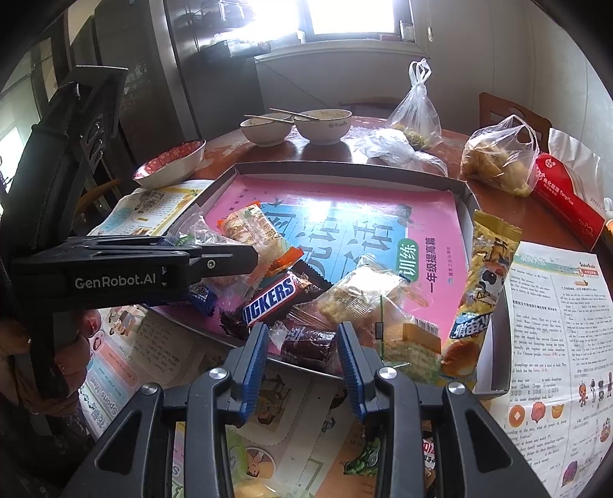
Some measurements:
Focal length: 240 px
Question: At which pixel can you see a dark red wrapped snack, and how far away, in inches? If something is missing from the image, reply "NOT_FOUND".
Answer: 307,344, 4.9 inches

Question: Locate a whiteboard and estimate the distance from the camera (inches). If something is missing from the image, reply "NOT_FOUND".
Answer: NOT_FOUND

